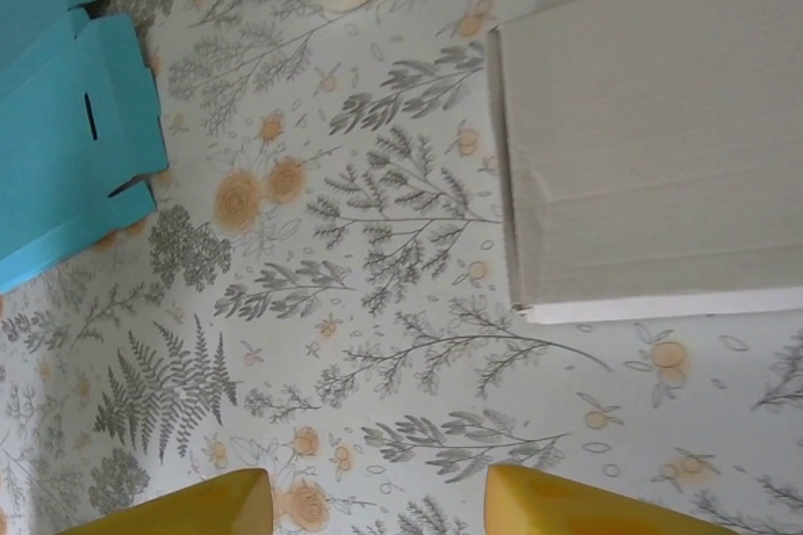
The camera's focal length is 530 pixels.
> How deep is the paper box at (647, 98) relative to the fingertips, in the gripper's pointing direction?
About 158 mm.
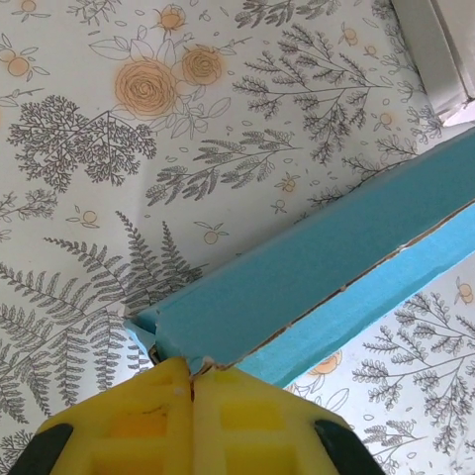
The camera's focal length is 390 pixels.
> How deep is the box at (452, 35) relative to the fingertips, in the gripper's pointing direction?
About 227 mm.
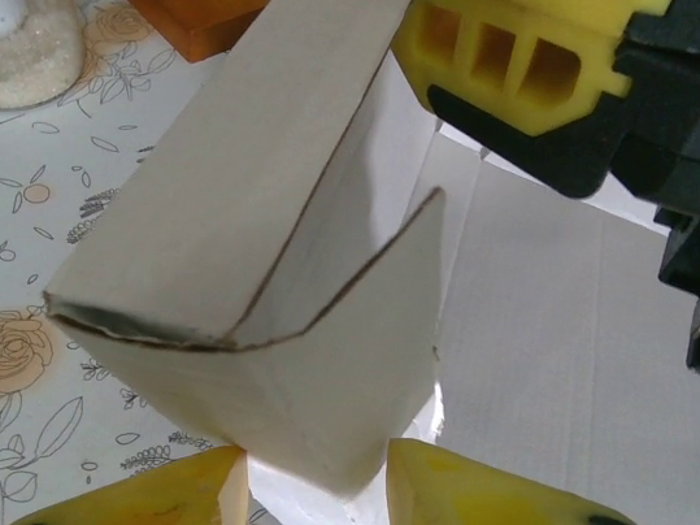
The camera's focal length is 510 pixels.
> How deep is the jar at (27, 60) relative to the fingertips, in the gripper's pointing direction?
About 145 mm.
